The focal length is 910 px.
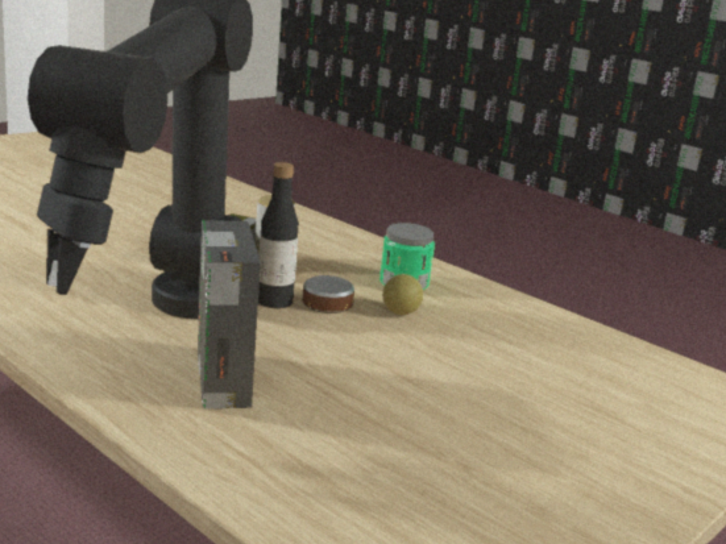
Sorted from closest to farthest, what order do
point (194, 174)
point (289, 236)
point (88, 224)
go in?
point (88, 224)
point (194, 174)
point (289, 236)

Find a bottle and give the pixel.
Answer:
(278, 243)

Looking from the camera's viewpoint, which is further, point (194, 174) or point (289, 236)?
point (289, 236)

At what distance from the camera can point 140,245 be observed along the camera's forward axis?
1669 millimetres

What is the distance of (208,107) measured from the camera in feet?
4.27

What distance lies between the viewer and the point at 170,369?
124.5 centimetres

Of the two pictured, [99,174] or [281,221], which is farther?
[281,221]

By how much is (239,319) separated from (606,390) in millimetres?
548

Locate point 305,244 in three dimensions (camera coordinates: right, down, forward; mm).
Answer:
(-113, -54, 1758)

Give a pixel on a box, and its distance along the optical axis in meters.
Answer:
(227, 314), 1.113 meters

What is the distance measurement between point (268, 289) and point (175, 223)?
0.599ft

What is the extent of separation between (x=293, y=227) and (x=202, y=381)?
0.34 metres

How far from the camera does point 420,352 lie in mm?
1367

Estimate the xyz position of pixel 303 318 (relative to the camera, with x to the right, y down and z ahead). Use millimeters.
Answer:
(-94, 73, 1441)

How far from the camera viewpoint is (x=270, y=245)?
1427 millimetres

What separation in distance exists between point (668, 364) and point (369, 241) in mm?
640

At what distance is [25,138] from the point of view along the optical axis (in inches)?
90.07

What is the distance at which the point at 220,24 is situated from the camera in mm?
1235

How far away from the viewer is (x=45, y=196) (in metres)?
1.04

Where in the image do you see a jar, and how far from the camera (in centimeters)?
(407,253), 154.4 centimeters

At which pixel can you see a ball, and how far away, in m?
(402,294), 1.448 m
